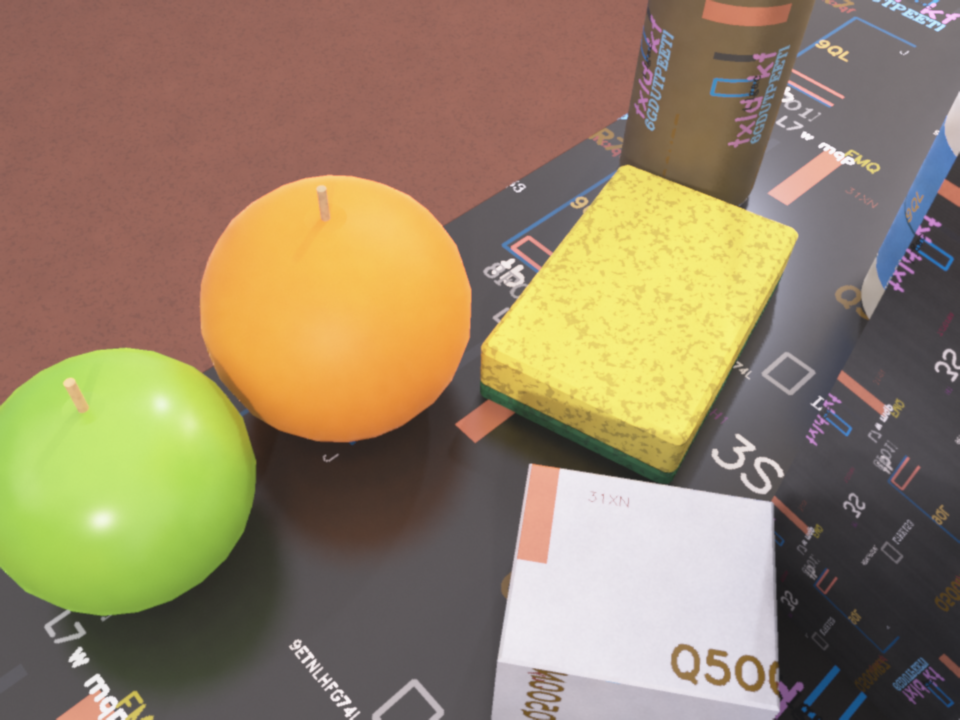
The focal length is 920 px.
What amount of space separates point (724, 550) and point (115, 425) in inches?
5.77

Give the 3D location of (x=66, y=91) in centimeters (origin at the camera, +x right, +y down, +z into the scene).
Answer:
(-67.5, -43.9, 151.0)

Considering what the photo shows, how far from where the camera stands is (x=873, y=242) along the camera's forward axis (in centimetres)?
34.9

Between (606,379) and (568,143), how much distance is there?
1238 mm

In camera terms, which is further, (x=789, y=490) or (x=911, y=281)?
(x=789, y=490)

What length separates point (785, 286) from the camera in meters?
0.334

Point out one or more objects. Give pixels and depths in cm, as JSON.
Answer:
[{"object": "sponge", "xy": [637, 321], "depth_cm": 28.9}]

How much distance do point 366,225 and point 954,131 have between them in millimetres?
173

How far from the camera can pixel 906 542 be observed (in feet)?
0.661

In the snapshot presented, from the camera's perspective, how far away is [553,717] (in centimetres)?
22.6

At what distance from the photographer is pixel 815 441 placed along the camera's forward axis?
0.210 m

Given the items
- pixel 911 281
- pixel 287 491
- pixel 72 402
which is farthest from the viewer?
pixel 287 491

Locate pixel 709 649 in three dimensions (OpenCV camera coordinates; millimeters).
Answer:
(51, 64, 206)

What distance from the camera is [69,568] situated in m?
0.211

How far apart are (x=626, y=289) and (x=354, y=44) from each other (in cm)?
144.3

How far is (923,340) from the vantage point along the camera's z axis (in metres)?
0.172

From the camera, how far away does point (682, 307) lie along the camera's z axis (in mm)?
293

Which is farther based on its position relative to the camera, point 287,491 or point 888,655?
point 287,491
